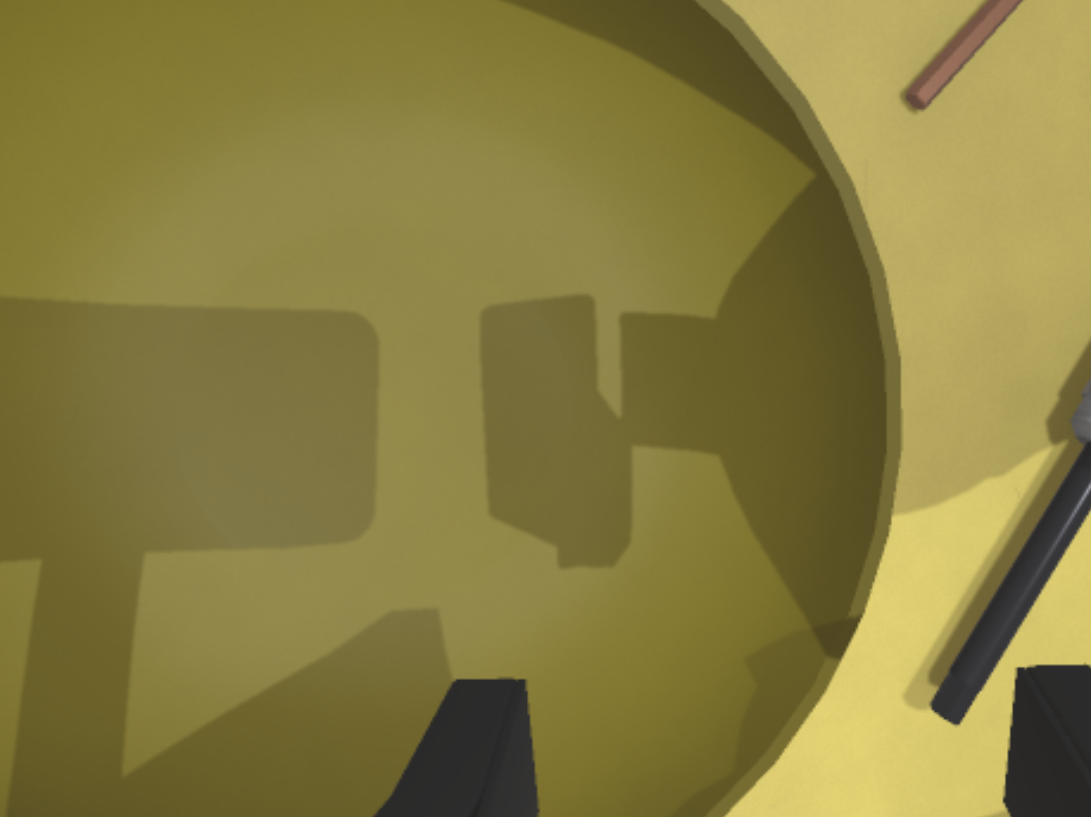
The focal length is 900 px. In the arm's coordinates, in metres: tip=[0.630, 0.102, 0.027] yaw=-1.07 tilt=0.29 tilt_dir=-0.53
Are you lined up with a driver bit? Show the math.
Driver bit: pixel (997, 10)
Going straight down, the gripper lands at: (677, 602)
Error right in the image ≈ 0.077 m
Error up in the image ≈ 0.122 m
Image right, in the arm's axes = (cos(yaw), sin(yaw)) = (cos(-1.07), sin(-1.07)) = (0.480, -0.877)
Image up, in the arm's axes = (-sin(yaw), cos(yaw)) = (0.877, 0.480)
Move = error right · image right + error up · image up = 0.077 · (0.480, -0.877) + 0.122 · (0.877, 0.480) = (0.144, -0.009) m
Goal = tip + move = (0.630, 0.102) + (0.144, -0.009) = (0.774, 0.093) m
Distance to move = √(0.144² + (-0.009)²) = 0.144 m
Lined up (within 0.02 m)? 0.144 ≥ 0.02, so no
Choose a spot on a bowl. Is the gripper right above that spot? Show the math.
Bowl: pixel (357, 383)
Going straight down, the gripper lands at: (677, 602)
Error right in the image ≈ -0.060 m
Error up in the image ≈ 0.048 m
Image right, in the arm's axes = (cos(yaw), sin(yaw)) = (cos(-1.07), sin(-1.07)) = (0.480, -0.877)
Image up, in the arm's axes = (-sin(yaw), cos(yaw)) = (0.877, 0.480)
Move = error right · image right + error up · image up = -0.060 · (0.480, -0.877) + 0.048 · (0.877, 0.480) = (0.013, 0.076) m
Goal = tip + move = (0.630, 0.102) + (0.013, 0.076) = (0.643, 0.178) m
Distance to move = √(0.013² + 0.076²) = 0.077 m
Lined up (within 0.02 m)? 0.077 ≥ 0.02, so no
